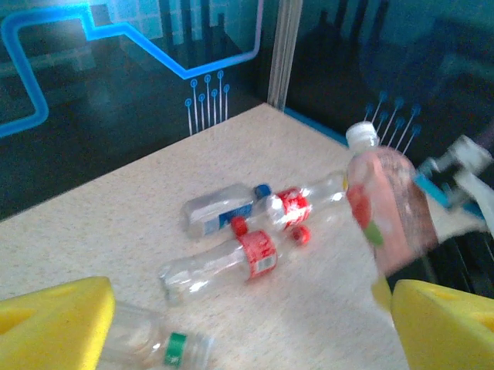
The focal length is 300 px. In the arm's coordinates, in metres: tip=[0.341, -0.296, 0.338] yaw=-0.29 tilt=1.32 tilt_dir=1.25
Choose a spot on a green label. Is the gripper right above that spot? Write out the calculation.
Green label: pixel (175, 350)
Going straight down, the gripper lands: below the image
Offset right in the image ≈ -0.058 m
Offset up in the image ≈ 0.079 m
Image right, in the arm's axes = (cos(yaw), sin(yaw)) = (cos(-0.29), sin(-0.29)) = (0.958, -0.286)
Image up, in the arm's axes = (-sin(yaw), cos(yaw)) = (0.286, 0.958)
Move = offset right × image right + offset up × image up = -0.058 × (0.958, -0.286) + 0.079 × (0.286, 0.958) = (-0.033, 0.092) m
Goal = tip + move = (0.341, -0.296) + (-0.033, 0.092) = (0.308, -0.204) m
Distance to move = √((-0.033)² + 0.092²) = 0.098 m
Lined up (within 0.02 m)? 0.098 ≥ 0.02, so no
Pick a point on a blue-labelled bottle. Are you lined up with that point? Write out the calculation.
Blue-labelled bottle: pixel (220, 212)
Going straight down, the gripper lands: below the image
Offset right in the image ≈ -0.024 m
Offset up in the image ≈ 0.282 m
Image right, in the arm's axes = (cos(yaw), sin(yaw)) = (cos(-0.29), sin(-0.29)) = (0.958, -0.286)
Image up, in the arm's axes = (-sin(yaw), cos(yaw)) = (0.286, 0.958)
Move = offset right × image right + offset up × image up = -0.024 × (0.958, -0.286) + 0.282 × (0.286, 0.958) = (0.058, 0.277) m
Goal = tip + move = (0.341, -0.296) + (0.058, 0.277) = (0.399, -0.019) m
Distance to move = √(0.058² + 0.277²) = 0.283 m
Lined up (within 0.02 m)? 0.283 ≥ 0.02, so no
